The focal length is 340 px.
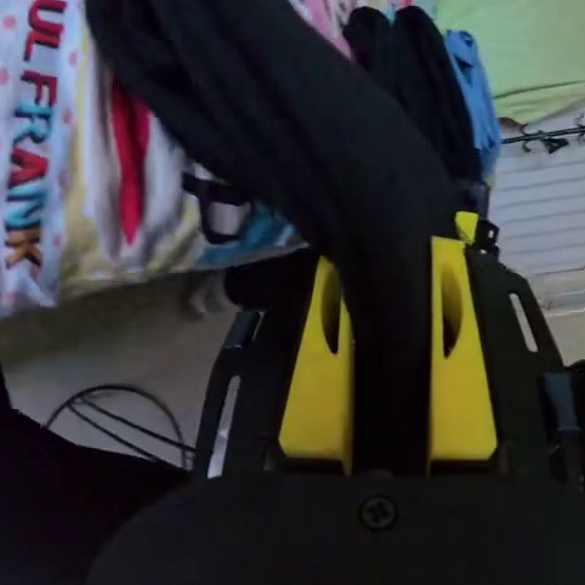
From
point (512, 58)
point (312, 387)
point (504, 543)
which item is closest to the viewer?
point (504, 543)

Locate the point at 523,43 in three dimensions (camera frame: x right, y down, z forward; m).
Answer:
(1.181, -1.373, 1.241)

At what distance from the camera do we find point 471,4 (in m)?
1.298

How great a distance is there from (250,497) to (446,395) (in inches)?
1.74

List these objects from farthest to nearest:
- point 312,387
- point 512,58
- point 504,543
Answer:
point 512,58 → point 312,387 → point 504,543

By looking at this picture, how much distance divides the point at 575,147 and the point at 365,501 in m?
2.322

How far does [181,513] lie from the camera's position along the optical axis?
0.055 meters

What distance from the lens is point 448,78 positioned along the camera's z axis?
409 millimetres

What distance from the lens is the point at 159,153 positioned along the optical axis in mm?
191

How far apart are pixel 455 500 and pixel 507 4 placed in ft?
7.471

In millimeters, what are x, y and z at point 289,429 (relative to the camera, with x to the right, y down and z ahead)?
(-2, 28, 70)

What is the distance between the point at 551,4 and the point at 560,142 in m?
0.866

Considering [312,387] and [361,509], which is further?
[312,387]

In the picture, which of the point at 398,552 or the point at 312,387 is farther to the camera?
the point at 312,387

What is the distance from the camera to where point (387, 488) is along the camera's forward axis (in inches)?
2.03

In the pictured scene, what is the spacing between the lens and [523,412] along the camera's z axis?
60mm

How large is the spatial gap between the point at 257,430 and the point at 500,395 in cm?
5.3

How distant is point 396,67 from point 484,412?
0.557 metres

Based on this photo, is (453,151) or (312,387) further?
(453,151)

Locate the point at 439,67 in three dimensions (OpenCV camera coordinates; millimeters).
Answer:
(207, -344, 414)

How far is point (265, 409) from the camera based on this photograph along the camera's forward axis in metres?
0.075

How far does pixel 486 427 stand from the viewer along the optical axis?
0.196 feet

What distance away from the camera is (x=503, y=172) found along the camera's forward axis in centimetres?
176.4
